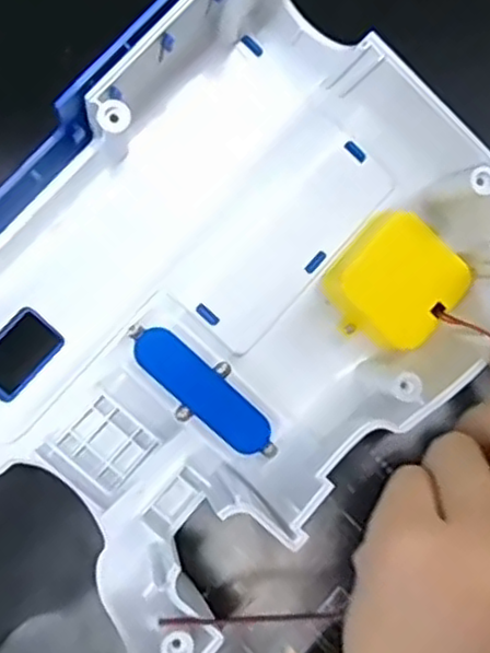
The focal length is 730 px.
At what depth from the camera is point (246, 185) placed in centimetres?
25.4

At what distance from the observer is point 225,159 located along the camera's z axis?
0.835ft

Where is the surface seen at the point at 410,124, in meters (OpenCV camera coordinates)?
(0.057, -0.070, 0.245)

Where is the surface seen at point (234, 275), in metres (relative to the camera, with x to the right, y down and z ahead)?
(-0.004, -0.018, 0.250)

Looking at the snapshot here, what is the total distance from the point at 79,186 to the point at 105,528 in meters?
0.113

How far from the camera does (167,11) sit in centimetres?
20.3

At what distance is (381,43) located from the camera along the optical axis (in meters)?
0.212

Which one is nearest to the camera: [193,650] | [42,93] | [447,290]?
[193,650]

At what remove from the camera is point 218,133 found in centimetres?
25.3

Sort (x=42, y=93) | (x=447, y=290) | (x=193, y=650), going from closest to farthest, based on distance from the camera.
(x=193, y=650) < (x=447, y=290) < (x=42, y=93)

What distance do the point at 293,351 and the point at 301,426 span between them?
0.025m

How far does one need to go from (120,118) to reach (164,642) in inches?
5.76

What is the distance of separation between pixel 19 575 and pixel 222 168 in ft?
0.501

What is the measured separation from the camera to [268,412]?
0.804 ft

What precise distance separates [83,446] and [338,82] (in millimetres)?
150

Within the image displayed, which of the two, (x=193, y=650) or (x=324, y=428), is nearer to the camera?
(x=193, y=650)

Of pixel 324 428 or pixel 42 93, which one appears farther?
pixel 42 93

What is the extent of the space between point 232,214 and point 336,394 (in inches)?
2.81

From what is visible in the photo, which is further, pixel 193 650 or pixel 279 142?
pixel 279 142

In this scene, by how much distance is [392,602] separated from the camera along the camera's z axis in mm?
168

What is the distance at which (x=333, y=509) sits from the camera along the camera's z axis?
263 mm

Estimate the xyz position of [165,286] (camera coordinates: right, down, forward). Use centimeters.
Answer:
(-2.6, -1.4, 24.3)

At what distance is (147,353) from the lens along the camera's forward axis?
0.232 meters
